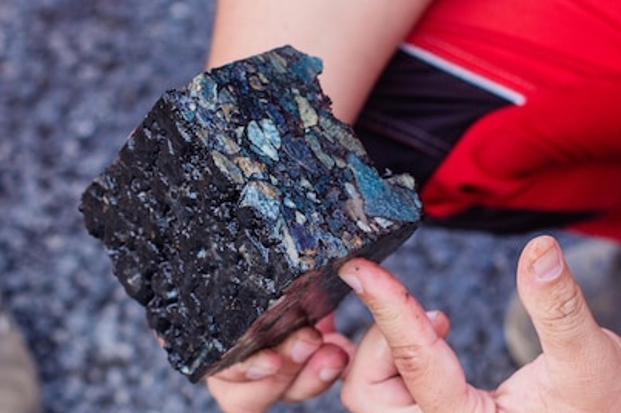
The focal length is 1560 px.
the asphalt cube depth value: 62.9 cm.
the spot at (409, 321) depth estimate: 65.3 cm.
measured distance the asphalt cube @ (244, 210) to the spot at (54, 329): 44.5 cm.
3D distance between the spot at (110, 367) and the spot at (409, 321): 40.8 cm.
the spot at (54, 329) observed depth: 104.8 cm.
